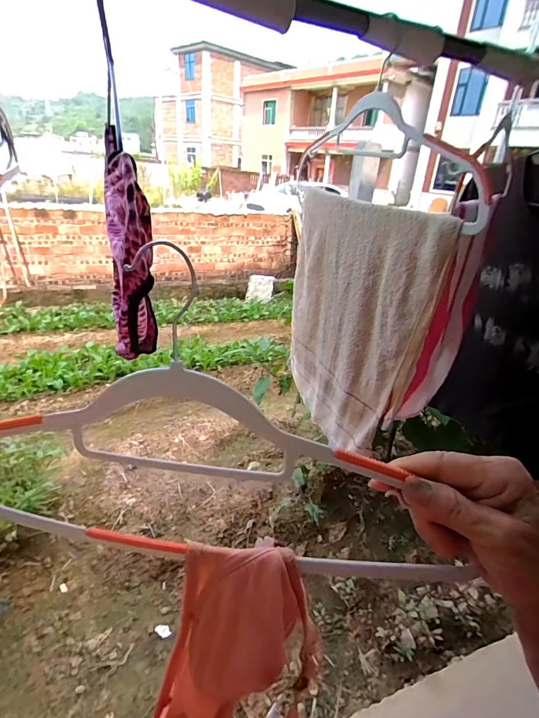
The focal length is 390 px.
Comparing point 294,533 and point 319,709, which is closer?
point 319,709

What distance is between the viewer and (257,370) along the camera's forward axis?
2788 millimetres

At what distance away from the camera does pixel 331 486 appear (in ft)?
6.280

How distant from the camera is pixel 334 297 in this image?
61.9cm

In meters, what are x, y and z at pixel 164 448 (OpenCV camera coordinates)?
(-0.576, 0.496, 2.129)

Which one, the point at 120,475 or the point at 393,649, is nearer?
the point at 393,649

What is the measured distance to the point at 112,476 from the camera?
6.246ft

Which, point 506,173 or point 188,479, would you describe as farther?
point 188,479

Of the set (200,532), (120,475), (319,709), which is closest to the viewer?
(319,709)

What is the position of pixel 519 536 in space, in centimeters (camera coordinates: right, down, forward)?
(13.9, 9.9, 21.5)

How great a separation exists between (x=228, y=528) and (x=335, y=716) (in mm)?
738

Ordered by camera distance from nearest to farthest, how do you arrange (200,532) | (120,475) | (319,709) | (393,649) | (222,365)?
(319,709), (393,649), (200,532), (120,475), (222,365)

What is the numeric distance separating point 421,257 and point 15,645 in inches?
68.57

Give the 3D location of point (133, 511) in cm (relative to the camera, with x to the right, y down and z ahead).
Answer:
(-60.4, 68.0, 171.7)

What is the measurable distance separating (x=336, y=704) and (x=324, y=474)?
33.56 inches

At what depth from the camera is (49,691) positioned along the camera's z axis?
47.75 inches

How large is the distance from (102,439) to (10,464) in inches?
29.98

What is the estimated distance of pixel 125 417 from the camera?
2505 mm

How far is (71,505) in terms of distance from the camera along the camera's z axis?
5.943 ft

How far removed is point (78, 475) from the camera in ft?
6.662

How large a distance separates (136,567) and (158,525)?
177 millimetres

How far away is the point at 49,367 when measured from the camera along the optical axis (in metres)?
2.586

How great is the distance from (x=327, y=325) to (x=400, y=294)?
17.8 cm
